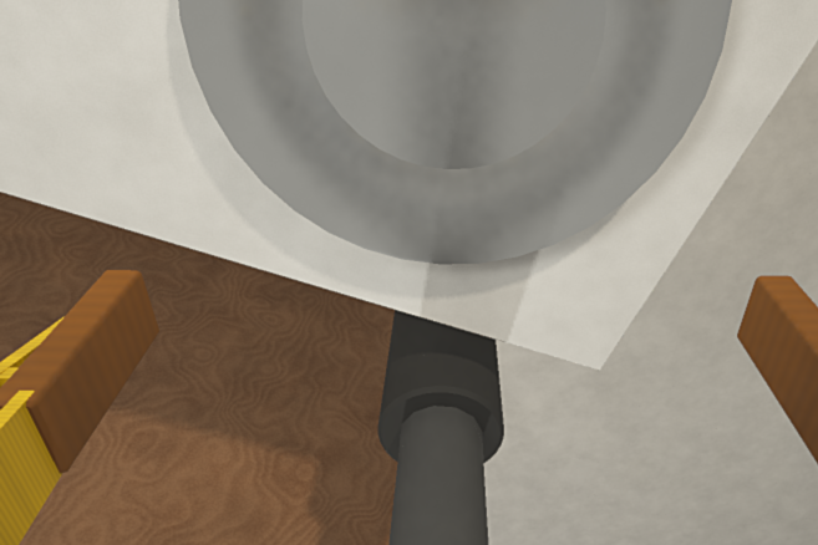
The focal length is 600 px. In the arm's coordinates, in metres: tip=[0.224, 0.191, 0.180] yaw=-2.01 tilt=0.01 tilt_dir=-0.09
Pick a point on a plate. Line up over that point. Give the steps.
Plate: pixel (455, 65)
Where the gripper would land: (452, 30)
Error right in the picture: about 0.001 m
Error up in the picture: about -0.017 m
Picture right, in the arm's axes = (cos(yaw), sin(yaw)) = (cos(-2.01), sin(-2.01)) = (-0.425, -0.905)
Picture up, in the arm's axes = (-sin(yaw), cos(yaw)) = (0.905, -0.425)
Move = error right * picture right + error up * picture up = 0.001 * (-0.425, -0.905) + (-0.017) * (0.905, -0.425) = (-0.016, 0.006) m
New position = tip + move = (0.224, 0.191) + (-0.016, 0.006) = (0.208, 0.197) m
Distance to move = sqrt((-0.016)^2 + 0.006^2) = 0.017 m
Lined up already (within 0.02 m)? 0.017 < 0.02, so yes
